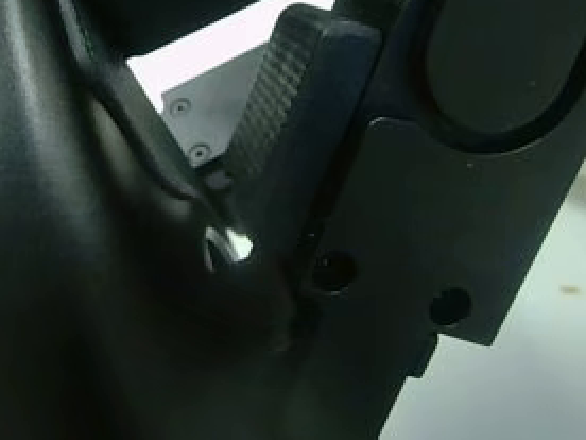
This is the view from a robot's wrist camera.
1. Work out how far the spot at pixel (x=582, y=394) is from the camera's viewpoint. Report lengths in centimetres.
Roughly 16.4 centimetres.
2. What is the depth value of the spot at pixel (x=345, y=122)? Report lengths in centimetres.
Roughly 7.0 centimetres.
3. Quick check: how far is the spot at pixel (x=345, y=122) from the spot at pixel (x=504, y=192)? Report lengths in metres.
Roughly 0.021 metres.
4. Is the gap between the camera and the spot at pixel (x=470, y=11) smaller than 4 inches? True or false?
True.
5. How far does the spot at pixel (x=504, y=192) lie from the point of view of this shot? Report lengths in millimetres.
Roughly 76 millimetres.
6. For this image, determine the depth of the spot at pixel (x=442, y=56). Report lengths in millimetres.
Roughly 67 millimetres.
